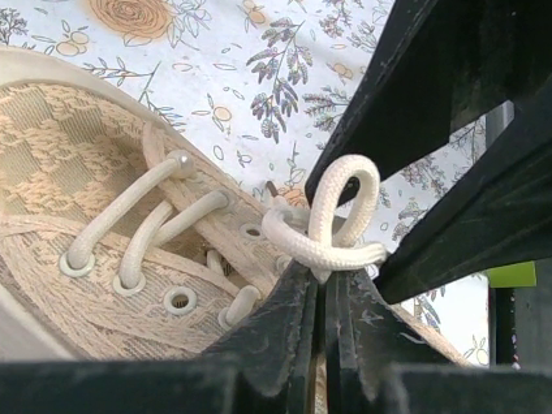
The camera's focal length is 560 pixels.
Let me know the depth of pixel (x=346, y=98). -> 337 millimeters
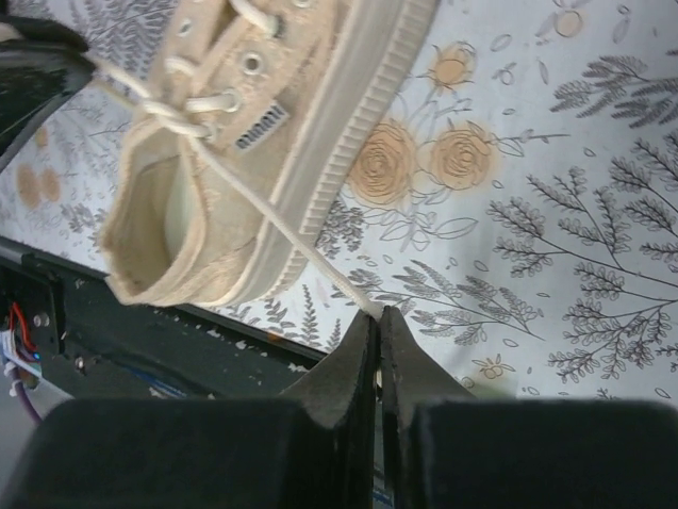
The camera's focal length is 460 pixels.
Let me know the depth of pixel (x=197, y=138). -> 183 millimeters
